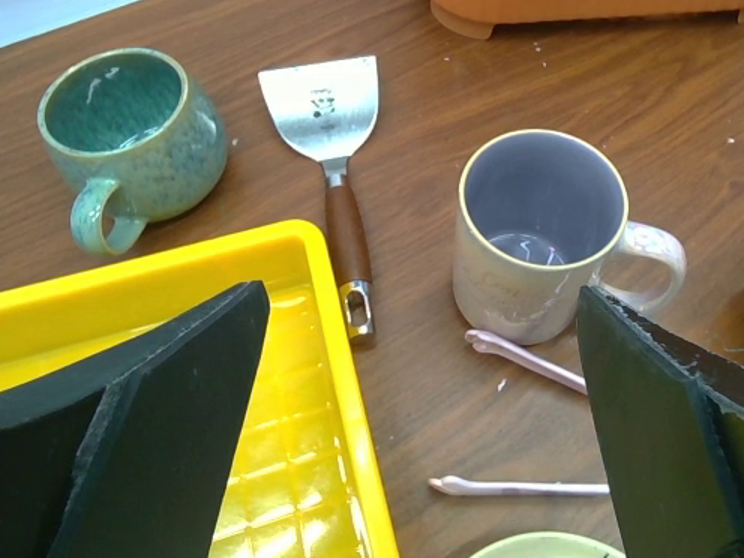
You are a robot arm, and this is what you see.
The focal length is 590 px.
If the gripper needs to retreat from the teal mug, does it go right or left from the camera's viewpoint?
right
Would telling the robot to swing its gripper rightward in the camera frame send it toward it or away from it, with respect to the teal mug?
away from it
